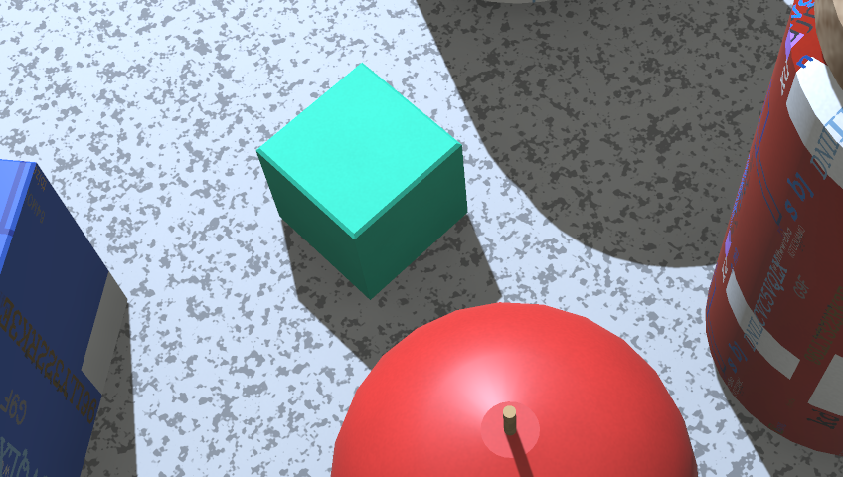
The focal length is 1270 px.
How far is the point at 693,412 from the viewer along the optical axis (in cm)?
32.7

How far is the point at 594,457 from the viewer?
0.818ft

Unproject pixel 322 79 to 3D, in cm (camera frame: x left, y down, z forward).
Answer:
(3.0, -4.8, 38.4)

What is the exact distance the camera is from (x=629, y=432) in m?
0.255

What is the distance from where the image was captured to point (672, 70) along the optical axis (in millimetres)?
376

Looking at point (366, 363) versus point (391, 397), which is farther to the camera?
point (366, 363)

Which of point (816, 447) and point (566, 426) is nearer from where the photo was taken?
point (566, 426)

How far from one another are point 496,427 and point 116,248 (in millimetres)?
154

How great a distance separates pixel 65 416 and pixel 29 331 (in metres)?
0.034

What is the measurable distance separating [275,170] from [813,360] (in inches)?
5.53

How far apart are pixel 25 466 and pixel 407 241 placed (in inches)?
4.39

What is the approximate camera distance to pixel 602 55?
0.380 m

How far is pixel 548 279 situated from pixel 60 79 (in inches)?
6.43

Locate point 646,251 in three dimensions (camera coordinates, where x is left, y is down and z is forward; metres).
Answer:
(-0.062, 0.004, 0.349)

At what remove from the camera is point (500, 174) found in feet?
1.193

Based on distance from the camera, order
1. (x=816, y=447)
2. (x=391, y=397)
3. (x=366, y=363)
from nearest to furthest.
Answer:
(x=391, y=397)
(x=816, y=447)
(x=366, y=363)

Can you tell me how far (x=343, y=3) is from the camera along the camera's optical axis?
0.396m

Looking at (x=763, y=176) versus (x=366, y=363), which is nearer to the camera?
(x=763, y=176)

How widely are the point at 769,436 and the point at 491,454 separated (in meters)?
0.105

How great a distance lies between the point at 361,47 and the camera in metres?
0.388

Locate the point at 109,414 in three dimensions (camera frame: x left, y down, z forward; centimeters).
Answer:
(8.3, 4.7, 33.9)

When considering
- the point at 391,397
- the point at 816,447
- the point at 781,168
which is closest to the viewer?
the point at 781,168

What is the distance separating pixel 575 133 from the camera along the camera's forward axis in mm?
368
